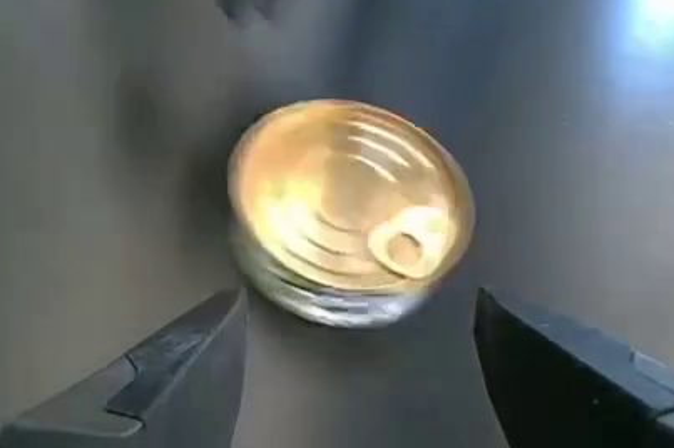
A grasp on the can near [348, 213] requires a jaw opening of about 8.8cm.
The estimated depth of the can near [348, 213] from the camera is 19.2cm.
